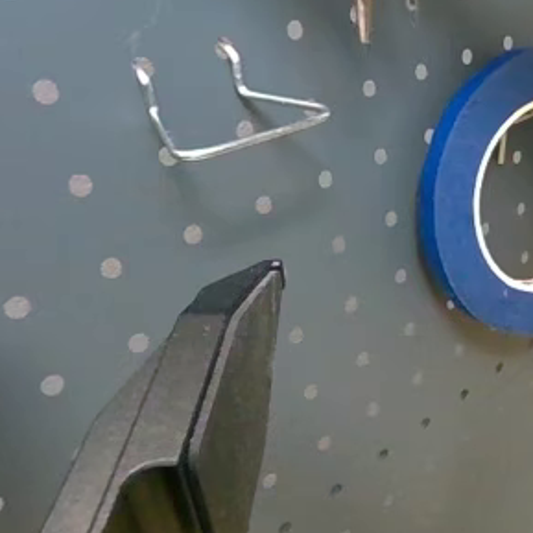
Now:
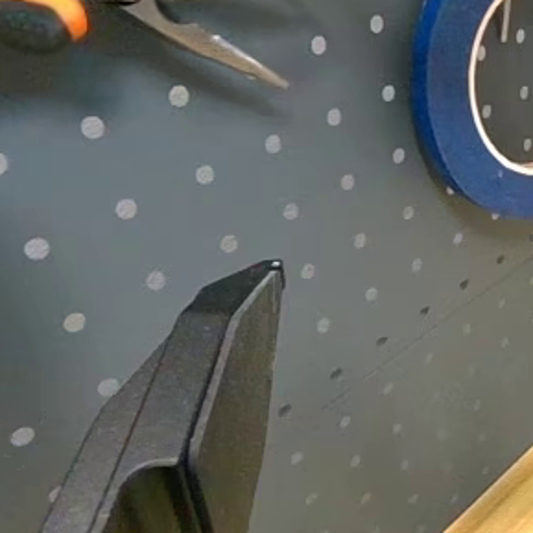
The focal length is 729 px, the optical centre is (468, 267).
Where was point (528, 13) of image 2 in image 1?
[523, 136]
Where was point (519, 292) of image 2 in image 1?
[518, 398]
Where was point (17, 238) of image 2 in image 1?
[34, 377]
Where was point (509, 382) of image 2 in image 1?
[510, 488]
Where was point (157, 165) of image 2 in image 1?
[170, 299]
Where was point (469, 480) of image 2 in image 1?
out of view
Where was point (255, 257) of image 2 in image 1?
hidden
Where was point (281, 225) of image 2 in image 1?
[286, 349]
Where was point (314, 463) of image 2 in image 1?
out of view
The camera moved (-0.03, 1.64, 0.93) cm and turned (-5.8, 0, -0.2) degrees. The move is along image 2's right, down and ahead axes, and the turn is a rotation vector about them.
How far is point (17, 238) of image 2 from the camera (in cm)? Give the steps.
Match in image 1: (34, 377)
Lens distortion: small
With the camera's turn undone = (34, 377) rotated by (5.8, 0, 0.2) degrees = (38, 301)
Parallax in y = 301 − 238 = 63 px
Pixels from centre = 301 − 267 = 34 px
Depth = (focal length × move down − pixels from centre × move ahead) ÷ parallax = (729 × 1.64 − 34 × 0.93) ÷ 63 = (1195.56 − 31.62) ÷ 63 = 1163.94 ÷ 63 = 18.5 cm
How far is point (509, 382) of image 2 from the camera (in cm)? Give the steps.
Match in image 1: (510, 488)
Lens distortion: small
With the camera's turn undone = (510, 488) rotated by (5.8, 0, 0.2) degrees = (508, 410)
Parallax in y = 410 − 382 = 28 px
Pixels from centre = 410 − 267 = 143 px
Depth = (focal length × move down − pixels from centre × move ahead) ÷ parallax = (729 × 1.64 − 143 × 0.93) ÷ 28 = (1195.56 − 132.99) ÷ 28 = 1062.57 ÷ 28 = 37.9 cm
